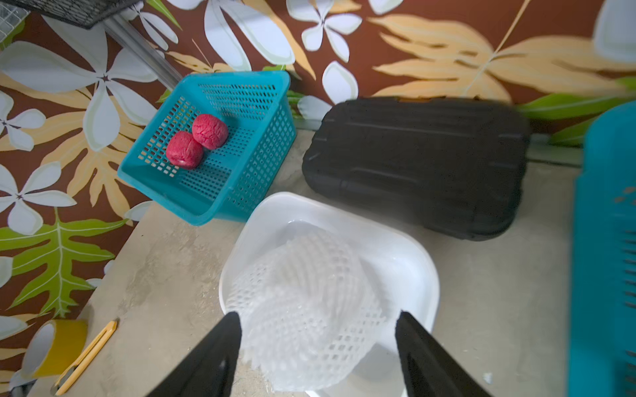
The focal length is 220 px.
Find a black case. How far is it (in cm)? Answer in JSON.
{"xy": [425, 161], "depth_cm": 24.6}
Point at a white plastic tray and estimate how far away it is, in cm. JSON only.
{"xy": [396, 261], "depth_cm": 27.0}
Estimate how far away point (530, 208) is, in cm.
24.6
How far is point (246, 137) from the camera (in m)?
0.504
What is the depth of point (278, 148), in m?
0.392
